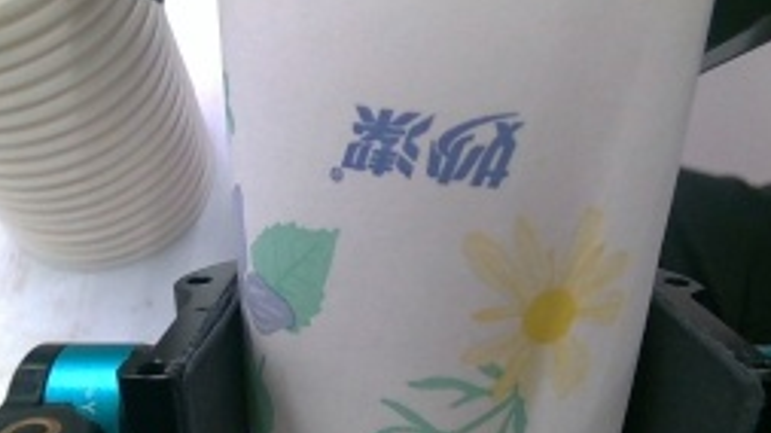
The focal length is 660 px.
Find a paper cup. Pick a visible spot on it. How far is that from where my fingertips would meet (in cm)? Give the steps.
Where the fingertips would meet: at (428, 345), depth ≈ 11.4 cm
Paper cup: at (458, 71), depth ≈ 5.3 cm
Forward = object depth - fingertip depth = 5.3 - 11.4 = -6.1 cm
Right of the fingertips ≈ -0.3 cm
Down from the fingertips ≈ -2.6 cm
Total distance = √(forward² + right² + down²) = √((-6.1)² + (-0.3)² + (-2.6)²) = 6.6 cm
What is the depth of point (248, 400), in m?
0.082
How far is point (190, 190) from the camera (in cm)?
20.7
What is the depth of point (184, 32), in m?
0.258
